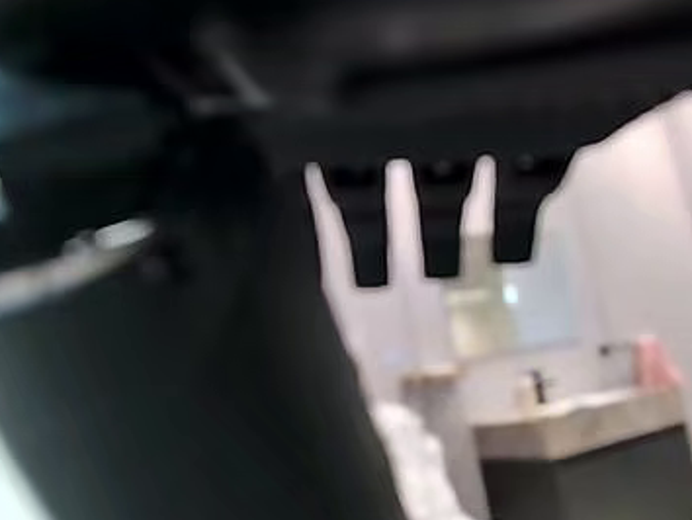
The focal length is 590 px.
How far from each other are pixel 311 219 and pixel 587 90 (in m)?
0.045

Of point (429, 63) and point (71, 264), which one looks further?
point (71, 264)

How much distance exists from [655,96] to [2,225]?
0.090 metres

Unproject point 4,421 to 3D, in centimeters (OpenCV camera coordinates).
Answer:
(-5.0, 2.4, 9.7)

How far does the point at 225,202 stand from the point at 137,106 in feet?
0.052

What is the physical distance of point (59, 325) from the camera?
0.088m

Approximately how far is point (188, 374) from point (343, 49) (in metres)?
0.048

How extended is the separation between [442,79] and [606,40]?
1.7 centimetres

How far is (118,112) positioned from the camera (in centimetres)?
7.0

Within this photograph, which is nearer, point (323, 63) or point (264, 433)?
point (323, 63)

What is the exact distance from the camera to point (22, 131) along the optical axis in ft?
0.244

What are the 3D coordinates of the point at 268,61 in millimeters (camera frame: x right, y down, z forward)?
(-8, -20, 62)

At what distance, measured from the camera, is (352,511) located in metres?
0.107

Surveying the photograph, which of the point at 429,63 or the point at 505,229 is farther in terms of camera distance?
the point at 505,229

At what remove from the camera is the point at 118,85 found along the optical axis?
0.068m

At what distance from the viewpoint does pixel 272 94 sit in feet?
0.219

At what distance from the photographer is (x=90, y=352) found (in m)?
0.088

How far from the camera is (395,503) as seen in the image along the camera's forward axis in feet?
0.387

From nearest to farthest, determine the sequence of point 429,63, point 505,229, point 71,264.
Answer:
point 429,63
point 71,264
point 505,229

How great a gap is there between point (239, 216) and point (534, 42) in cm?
4.4

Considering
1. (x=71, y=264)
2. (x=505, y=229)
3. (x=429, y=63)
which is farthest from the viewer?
(x=505, y=229)

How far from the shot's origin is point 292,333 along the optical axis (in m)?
0.090

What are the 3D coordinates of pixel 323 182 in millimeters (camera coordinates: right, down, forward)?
(-3, -13, 99)
